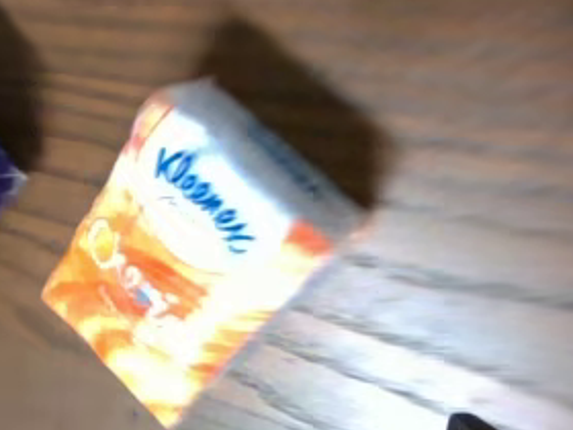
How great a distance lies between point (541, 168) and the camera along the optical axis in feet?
0.47

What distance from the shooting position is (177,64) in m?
0.17

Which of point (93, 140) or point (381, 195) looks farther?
point (93, 140)

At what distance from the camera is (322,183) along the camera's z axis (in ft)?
0.52

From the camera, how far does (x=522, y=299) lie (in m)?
0.15

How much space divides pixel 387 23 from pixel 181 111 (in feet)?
0.15

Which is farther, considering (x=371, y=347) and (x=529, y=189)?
(x=371, y=347)

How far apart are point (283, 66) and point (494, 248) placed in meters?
0.06

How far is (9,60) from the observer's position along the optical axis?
187 mm

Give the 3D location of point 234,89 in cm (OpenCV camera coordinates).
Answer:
(-1.3, -3.1, 16.4)

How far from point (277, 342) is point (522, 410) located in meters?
0.06

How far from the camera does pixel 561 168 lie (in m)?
0.14

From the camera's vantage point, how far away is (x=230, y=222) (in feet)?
0.46

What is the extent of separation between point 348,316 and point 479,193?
0.04 meters

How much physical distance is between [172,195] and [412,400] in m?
0.08

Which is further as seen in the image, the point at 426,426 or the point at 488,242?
the point at 426,426

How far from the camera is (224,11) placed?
0.16 metres

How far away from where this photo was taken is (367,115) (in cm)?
15.4

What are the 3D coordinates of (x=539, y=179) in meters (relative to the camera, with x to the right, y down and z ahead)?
(0.050, -0.007, 0.145)

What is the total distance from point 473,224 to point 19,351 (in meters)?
0.16

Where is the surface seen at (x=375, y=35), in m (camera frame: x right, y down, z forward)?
(0.018, -0.038, 0.148)
